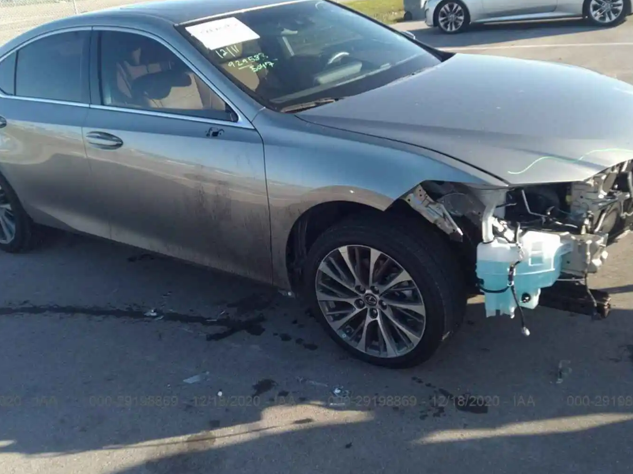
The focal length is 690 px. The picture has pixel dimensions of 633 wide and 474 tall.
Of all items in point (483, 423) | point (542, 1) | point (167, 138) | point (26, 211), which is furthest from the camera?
point (542, 1)

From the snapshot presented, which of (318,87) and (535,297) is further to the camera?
(318,87)

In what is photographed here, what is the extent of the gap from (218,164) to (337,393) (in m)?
1.38

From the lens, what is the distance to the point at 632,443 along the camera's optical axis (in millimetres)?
2945

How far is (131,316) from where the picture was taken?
4.46 meters

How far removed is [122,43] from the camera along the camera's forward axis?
4.35 m

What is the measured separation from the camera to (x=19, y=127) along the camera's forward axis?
4.91 meters

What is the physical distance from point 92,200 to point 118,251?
40.1 inches

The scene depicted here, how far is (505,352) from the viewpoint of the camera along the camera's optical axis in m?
3.64

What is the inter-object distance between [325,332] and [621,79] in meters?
7.03

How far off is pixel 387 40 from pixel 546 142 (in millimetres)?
1891

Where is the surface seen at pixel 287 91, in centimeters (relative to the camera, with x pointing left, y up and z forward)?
(17, 83, 391)

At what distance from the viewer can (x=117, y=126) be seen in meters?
4.24

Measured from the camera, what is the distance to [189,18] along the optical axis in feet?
13.9

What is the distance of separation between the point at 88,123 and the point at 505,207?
8.77 feet

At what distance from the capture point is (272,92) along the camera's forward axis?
3867mm

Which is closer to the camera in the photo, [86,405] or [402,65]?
[86,405]

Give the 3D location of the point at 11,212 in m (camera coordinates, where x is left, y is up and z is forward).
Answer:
(2.39, 0.19, 5.43)

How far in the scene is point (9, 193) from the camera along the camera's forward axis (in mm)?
5290

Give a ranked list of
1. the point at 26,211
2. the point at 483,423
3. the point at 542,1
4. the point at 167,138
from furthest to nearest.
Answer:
the point at 542,1, the point at 26,211, the point at 167,138, the point at 483,423

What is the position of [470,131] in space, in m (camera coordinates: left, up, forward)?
(-0.75, 0.51, 3.35)

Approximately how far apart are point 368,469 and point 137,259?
2.93m
